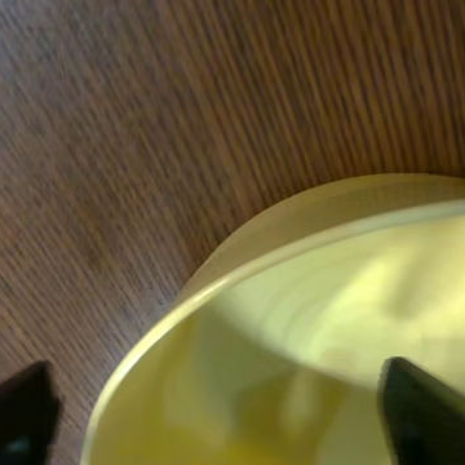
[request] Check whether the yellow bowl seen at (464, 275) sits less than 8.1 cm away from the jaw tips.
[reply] yes
